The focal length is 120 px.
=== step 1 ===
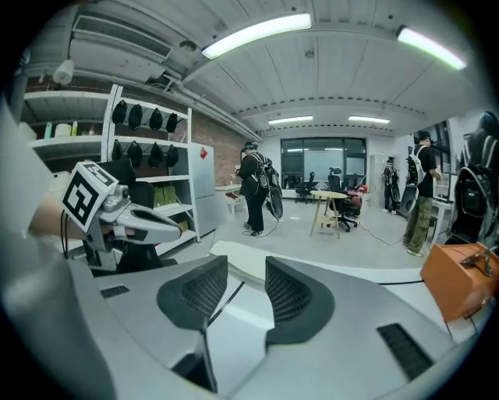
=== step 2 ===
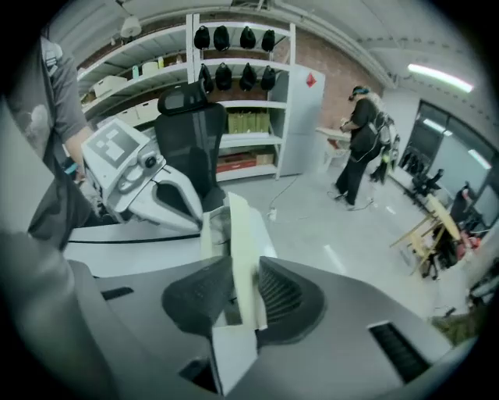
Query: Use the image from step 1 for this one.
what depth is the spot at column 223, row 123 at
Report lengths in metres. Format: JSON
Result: {"estimate_m": 2.81}
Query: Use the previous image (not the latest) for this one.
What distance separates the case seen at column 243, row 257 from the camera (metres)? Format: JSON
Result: {"estimate_m": 0.24}
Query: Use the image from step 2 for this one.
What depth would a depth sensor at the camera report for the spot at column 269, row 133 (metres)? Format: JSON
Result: {"estimate_m": 1.59}
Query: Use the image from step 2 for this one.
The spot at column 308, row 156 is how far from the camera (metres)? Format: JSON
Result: {"estimate_m": 1.71}
